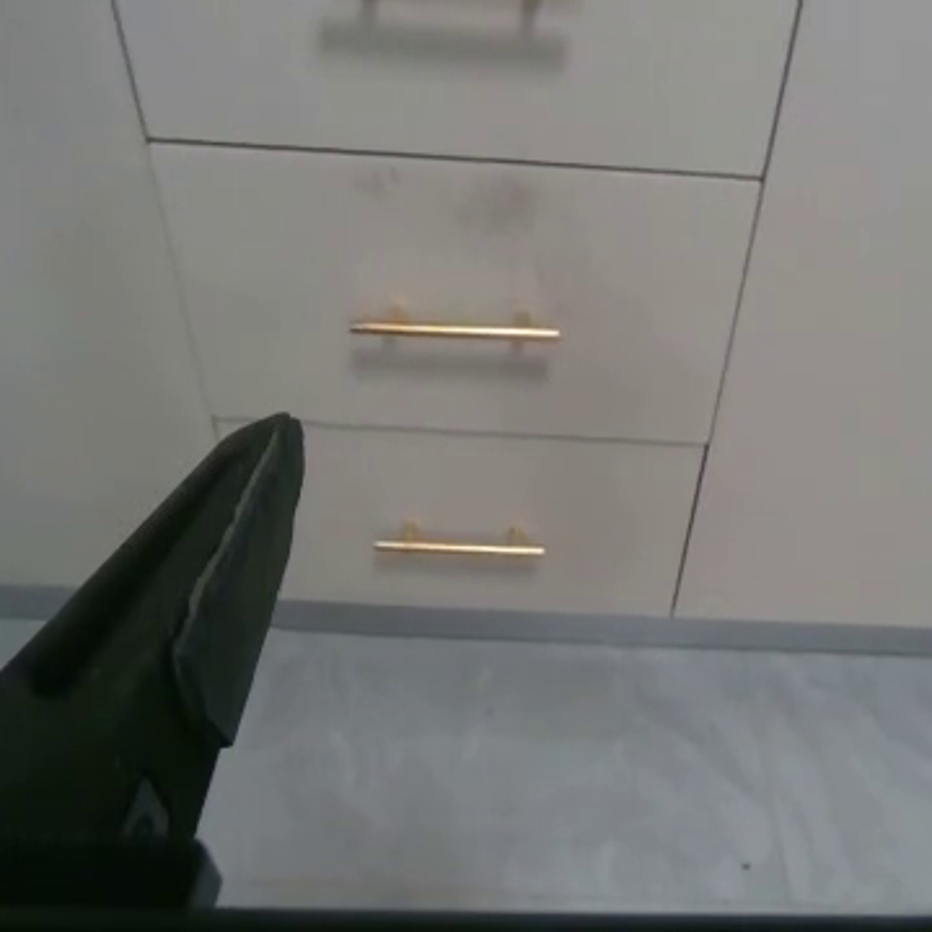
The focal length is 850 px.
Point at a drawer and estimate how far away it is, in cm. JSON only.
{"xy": [324, 242], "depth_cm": 60.9}
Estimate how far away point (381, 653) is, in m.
0.862
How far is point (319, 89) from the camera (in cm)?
54.0
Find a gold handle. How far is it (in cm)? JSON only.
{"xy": [521, 547], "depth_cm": 81.8}
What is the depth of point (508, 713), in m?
0.825
